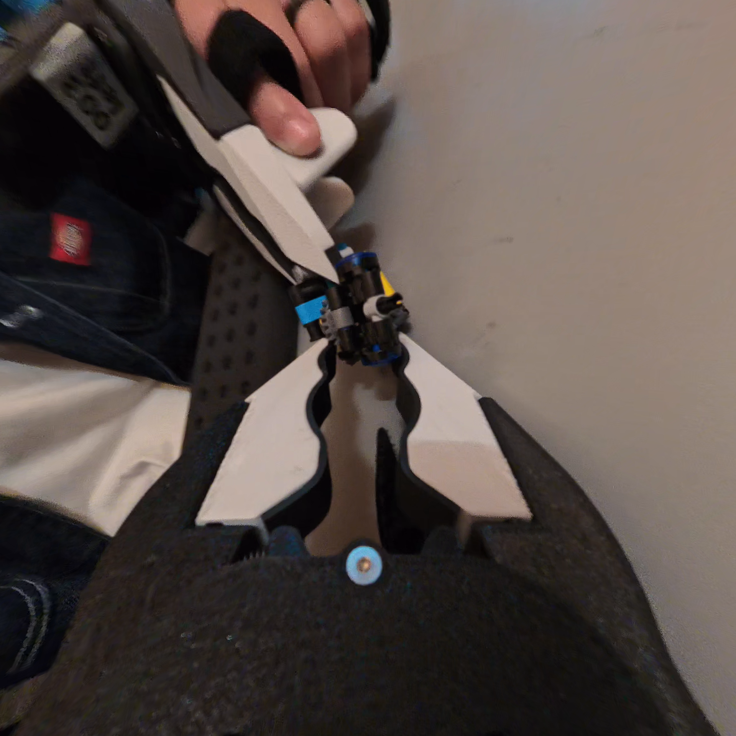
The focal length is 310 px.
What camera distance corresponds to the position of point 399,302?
0.333 ft

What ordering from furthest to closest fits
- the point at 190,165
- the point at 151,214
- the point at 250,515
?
the point at 151,214, the point at 190,165, the point at 250,515

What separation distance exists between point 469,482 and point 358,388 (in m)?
0.10

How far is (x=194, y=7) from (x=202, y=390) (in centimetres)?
20.0

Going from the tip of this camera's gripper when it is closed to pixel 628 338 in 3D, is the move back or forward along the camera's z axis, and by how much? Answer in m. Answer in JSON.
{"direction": "back", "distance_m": 0.054}

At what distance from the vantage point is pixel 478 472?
7.2 centimetres

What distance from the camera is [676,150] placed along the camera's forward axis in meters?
0.10

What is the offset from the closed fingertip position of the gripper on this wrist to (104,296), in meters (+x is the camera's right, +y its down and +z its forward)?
(-0.235, -0.048, 0.124)

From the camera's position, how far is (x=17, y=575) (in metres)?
0.21

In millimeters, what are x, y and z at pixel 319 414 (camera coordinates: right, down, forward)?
(-16, 16, 103)

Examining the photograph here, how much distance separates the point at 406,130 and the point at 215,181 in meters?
0.12

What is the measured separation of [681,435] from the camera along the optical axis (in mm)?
86

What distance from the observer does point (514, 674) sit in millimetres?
40

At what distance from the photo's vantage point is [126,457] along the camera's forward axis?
285 millimetres

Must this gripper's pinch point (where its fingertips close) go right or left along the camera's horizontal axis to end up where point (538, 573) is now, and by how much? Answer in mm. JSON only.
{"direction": "right", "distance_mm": 30}

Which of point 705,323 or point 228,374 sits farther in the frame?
point 228,374

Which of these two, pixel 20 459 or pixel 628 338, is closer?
pixel 628 338

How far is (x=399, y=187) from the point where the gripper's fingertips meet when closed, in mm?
100

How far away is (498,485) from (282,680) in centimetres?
5.1

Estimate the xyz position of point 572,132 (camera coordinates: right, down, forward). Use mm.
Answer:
(83, -95, 125)

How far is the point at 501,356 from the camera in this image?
4.85 inches

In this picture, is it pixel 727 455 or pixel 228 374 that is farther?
pixel 228 374

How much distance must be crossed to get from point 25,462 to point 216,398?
176mm

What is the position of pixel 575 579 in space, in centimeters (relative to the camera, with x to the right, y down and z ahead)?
(3.6, 3.6, 5.3)

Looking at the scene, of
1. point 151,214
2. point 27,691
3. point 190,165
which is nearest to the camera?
point 190,165

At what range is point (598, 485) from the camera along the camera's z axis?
96mm
